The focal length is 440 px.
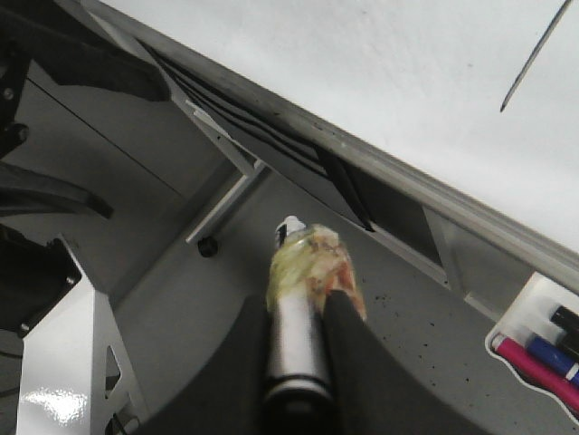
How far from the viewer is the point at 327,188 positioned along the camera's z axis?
0.66 meters

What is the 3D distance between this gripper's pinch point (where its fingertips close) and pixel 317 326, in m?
0.02

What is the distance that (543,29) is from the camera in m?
0.20

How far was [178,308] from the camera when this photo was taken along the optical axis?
4.666 feet

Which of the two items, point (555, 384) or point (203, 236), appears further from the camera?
point (203, 236)

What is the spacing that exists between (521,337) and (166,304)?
125.3 centimetres

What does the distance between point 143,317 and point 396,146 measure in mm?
1361

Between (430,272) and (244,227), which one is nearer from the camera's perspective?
(430,272)

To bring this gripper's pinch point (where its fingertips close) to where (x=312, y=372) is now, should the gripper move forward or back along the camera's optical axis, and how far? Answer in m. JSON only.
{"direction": "back", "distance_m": 0.032}

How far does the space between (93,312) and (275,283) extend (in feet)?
1.39

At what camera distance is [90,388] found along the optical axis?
0.48 metres

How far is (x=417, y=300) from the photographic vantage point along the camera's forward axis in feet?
3.68

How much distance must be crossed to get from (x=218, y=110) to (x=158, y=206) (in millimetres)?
757

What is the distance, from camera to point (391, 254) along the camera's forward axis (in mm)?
1208

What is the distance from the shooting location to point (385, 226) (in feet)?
2.22

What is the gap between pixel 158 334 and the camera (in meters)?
1.41

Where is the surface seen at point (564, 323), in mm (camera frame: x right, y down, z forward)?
(212, 90, 349)

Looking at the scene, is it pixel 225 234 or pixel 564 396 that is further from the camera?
pixel 225 234

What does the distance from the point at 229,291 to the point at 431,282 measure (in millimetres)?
604

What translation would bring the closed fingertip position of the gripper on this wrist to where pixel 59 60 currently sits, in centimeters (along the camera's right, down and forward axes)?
(-9.8, -9.3, 6.8)

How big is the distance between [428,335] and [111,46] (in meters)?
1.05

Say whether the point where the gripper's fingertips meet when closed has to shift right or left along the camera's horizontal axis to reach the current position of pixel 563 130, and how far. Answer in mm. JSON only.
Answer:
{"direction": "right", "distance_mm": 126}

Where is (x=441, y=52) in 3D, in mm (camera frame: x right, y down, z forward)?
(81, -85, 242)

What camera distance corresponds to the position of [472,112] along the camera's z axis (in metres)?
0.24

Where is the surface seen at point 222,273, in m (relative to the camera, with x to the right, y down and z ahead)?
(-0.227, 0.208, 1.414)

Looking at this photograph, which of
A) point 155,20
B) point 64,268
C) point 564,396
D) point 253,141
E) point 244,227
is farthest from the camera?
point 244,227

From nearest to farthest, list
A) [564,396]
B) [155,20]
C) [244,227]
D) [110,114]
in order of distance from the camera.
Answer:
[564,396] → [155,20] → [110,114] → [244,227]
